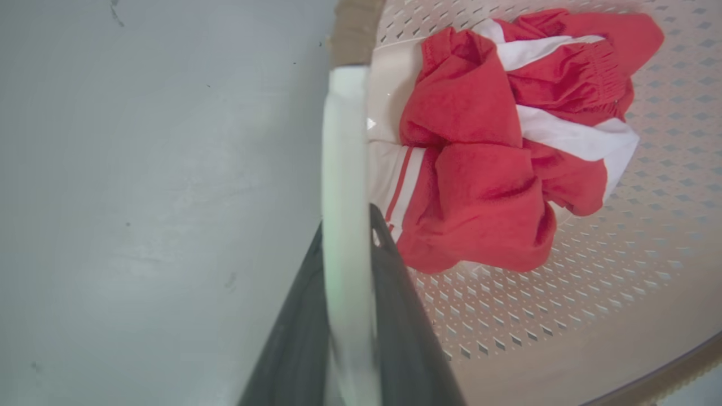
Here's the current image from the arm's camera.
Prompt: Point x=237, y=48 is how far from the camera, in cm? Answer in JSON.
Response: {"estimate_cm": 20.8}

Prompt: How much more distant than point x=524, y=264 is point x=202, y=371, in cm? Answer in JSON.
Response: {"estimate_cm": 4.8}

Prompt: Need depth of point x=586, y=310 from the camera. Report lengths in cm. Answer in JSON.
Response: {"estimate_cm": 19.8}

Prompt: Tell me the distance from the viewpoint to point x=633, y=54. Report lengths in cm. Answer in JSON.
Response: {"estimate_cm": 19.2}

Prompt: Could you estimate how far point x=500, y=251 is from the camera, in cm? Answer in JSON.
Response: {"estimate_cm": 18.7}

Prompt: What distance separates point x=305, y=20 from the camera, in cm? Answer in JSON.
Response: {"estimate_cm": 20.8}

